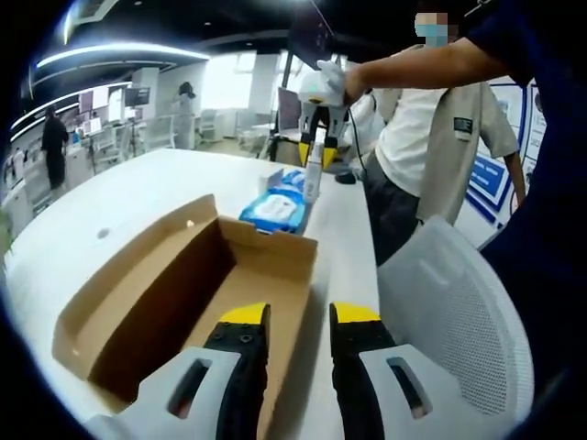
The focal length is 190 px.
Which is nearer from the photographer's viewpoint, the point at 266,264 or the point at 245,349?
the point at 245,349

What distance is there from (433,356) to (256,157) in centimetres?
269.8

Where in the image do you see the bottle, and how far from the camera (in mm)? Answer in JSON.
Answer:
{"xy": [312, 175], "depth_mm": 364}

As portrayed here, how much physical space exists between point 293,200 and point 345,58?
4874mm

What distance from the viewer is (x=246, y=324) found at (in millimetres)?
80

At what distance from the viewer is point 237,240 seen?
11.03 inches

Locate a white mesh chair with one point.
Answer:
[459,312]

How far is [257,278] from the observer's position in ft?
0.958

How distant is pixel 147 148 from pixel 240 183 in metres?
2.659

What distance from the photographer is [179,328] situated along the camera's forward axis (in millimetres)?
182

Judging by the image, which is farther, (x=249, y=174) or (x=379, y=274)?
(x=249, y=174)

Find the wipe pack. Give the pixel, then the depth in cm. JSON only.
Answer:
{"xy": [275, 206], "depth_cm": 42.4}

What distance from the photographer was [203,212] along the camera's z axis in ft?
0.937

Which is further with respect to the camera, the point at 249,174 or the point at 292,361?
the point at 249,174

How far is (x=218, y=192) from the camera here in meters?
0.528

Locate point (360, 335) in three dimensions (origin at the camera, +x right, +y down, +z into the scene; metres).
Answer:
(0.026, 0.050, 0.068)

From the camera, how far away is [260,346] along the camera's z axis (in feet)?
0.212

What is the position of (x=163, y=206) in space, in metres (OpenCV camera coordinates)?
(-0.361, -0.031, 0.416)

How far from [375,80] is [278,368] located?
0.494 metres

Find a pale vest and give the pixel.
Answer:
(440,137)

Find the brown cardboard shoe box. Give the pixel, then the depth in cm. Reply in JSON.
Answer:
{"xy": [183, 293], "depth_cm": 20.1}

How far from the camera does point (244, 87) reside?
4020 millimetres
